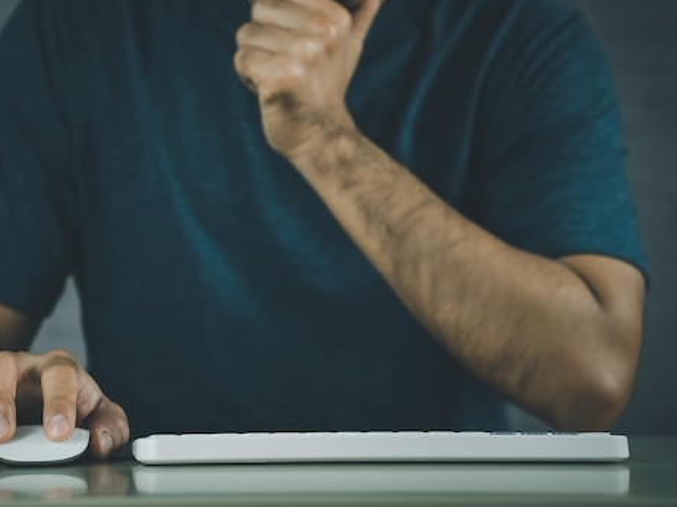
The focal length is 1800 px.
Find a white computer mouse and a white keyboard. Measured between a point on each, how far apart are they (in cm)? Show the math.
White computer mouse: at (40, 446), depth ≈ 109.6 cm
White keyboard: at (374, 449), depth ≈ 101.7 cm
Gap across the image ≈ 19.7 cm
Depth gap = 109.6 - 101.7 = 7.9 cm
Total distance = √(gap across the image² + depth gap²) = √(19.7² + 7.9²) = 21.2 cm
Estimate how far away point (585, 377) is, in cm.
161.2
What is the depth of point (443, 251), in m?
1.626
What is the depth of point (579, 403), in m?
1.623
